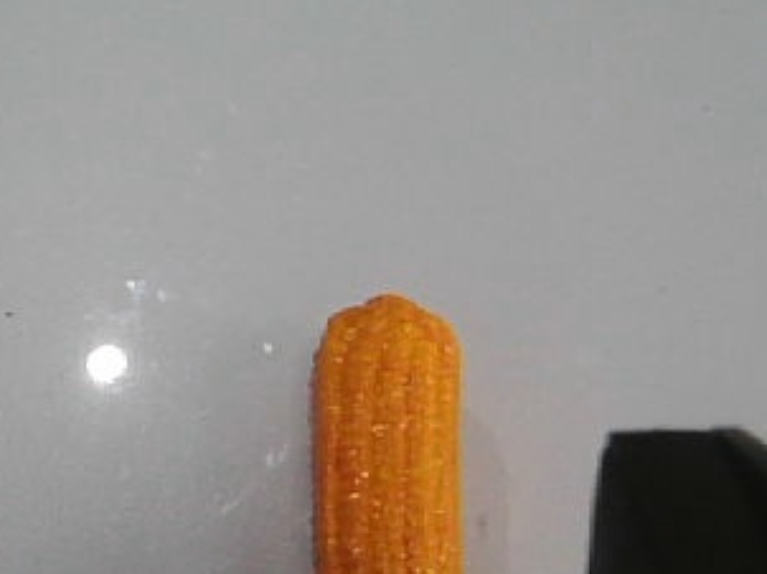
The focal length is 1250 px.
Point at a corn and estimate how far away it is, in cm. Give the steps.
Position in the image: (387, 532)
Endpoints: (315, 540), (460, 537)
Size in the image = √((460 − 315)² + (540 − 537)²) = 145 px
Actual size ≈ 4.0 cm
Depth = focal length × actual size ÷ size in the image = 1250 × 4.0 ÷ 145 = 34.5 cm
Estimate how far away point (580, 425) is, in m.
0.401
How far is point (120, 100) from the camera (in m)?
0.511
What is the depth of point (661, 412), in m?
0.400
